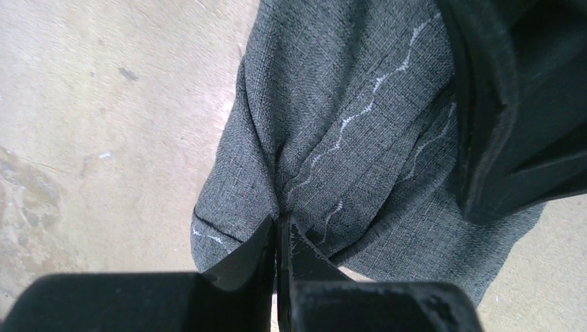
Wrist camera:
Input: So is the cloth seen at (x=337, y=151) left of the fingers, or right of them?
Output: right
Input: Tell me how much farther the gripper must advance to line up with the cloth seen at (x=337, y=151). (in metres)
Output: 0.018 m
